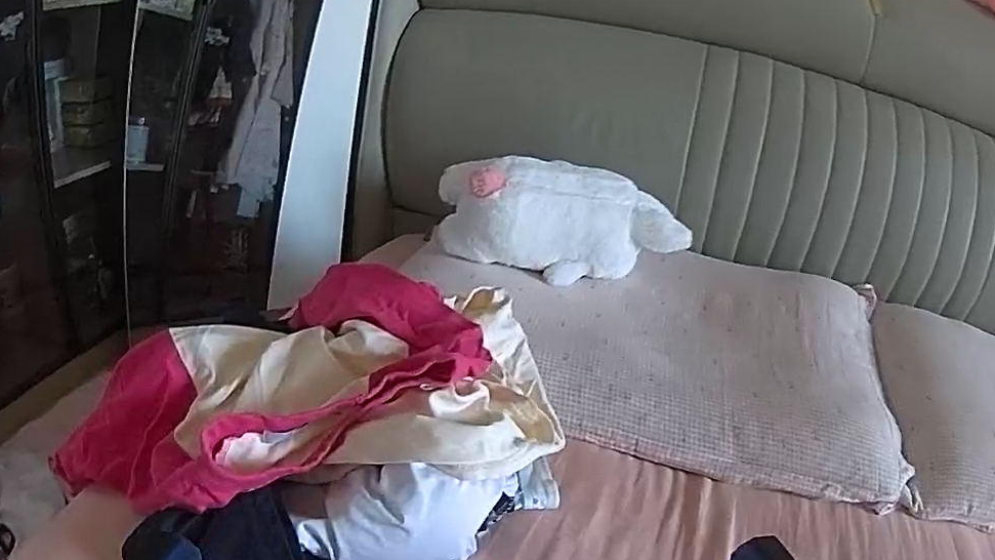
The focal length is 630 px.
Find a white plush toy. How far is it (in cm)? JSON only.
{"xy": [566, 223], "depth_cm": 76.8}
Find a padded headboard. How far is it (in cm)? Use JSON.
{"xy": [833, 116], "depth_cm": 78.2}
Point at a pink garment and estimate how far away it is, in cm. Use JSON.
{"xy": [127, 449], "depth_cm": 44.3}
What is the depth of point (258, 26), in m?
1.468
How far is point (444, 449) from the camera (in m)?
0.402
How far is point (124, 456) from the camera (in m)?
0.442
